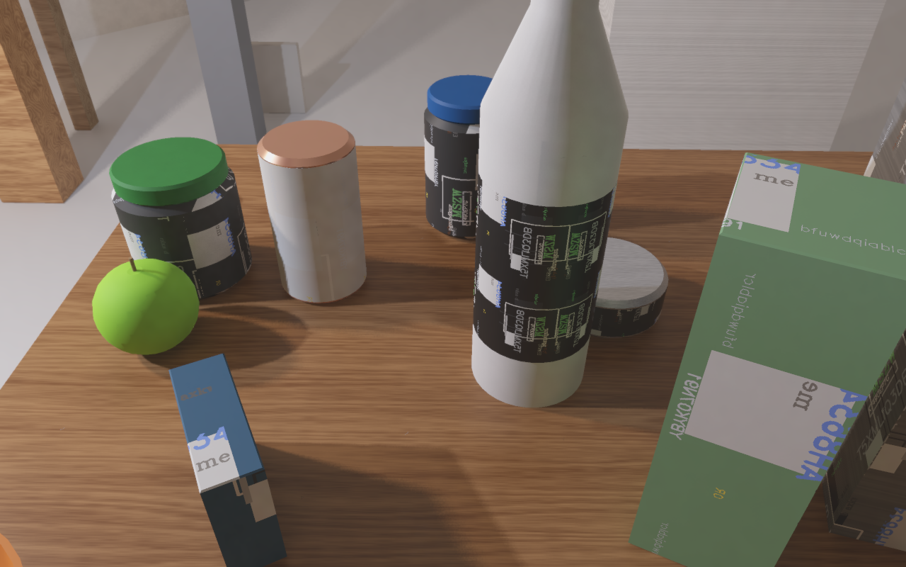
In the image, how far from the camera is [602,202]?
35.9 centimetres

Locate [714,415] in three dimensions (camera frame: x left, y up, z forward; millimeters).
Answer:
(-111, -56, 292)

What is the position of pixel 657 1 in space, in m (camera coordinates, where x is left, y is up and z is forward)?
(-0.443, 0.611, 1.498)

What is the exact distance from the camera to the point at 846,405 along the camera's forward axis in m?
0.261

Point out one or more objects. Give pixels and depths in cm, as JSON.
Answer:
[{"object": "can", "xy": [314, 209], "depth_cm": 46.6}, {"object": "jar", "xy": [182, 210], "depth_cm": 47.2}]

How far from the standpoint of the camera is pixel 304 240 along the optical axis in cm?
48.1

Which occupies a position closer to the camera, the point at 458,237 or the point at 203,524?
the point at 203,524

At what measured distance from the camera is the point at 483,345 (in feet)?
1.418

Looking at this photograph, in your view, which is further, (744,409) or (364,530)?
(364,530)

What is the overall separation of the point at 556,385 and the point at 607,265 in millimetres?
115

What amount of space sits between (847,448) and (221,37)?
7.217 ft

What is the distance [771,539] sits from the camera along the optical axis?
0.318 metres

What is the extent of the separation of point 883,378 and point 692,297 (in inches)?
7.74

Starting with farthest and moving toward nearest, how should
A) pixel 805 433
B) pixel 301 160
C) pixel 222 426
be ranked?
pixel 301 160
pixel 222 426
pixel 805 433

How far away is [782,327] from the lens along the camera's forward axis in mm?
255

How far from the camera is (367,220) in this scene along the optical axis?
613 mm

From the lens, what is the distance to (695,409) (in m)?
0.295

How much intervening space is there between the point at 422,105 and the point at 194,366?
8.069 ft
